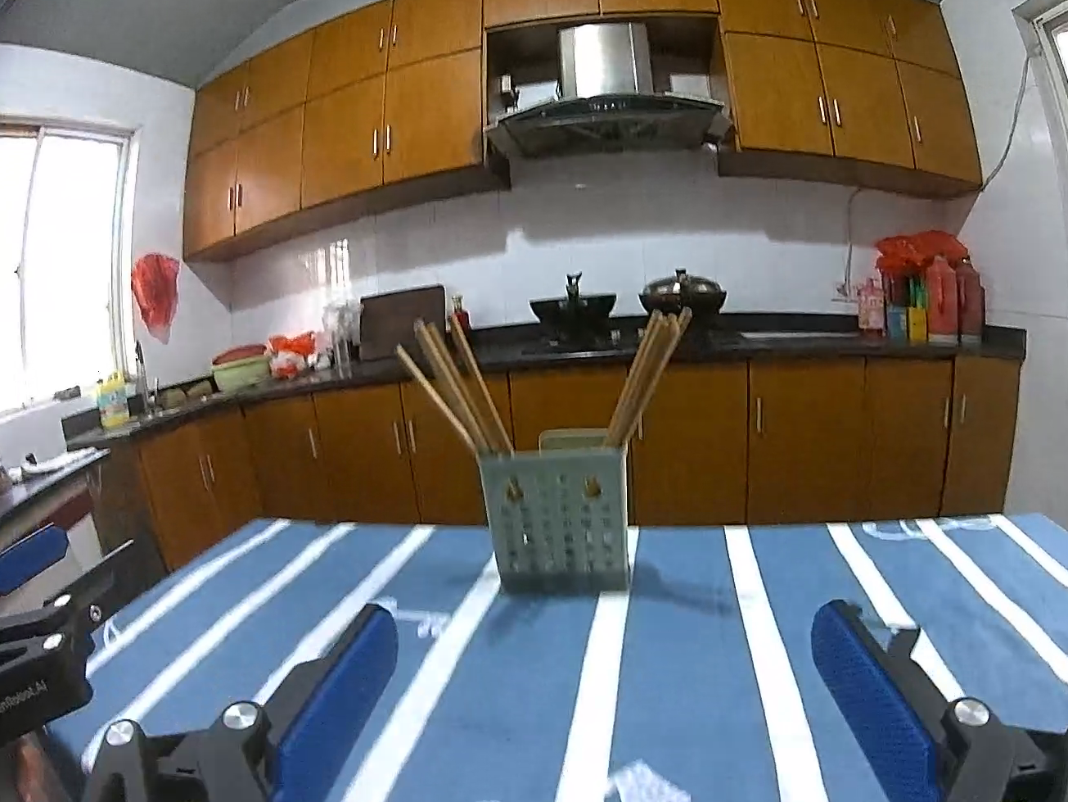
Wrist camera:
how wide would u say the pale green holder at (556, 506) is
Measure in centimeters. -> 12.9cm
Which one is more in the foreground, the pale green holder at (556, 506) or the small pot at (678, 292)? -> The pale green holder
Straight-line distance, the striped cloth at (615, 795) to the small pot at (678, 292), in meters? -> 1.652m
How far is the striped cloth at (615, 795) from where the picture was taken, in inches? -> 10.0in
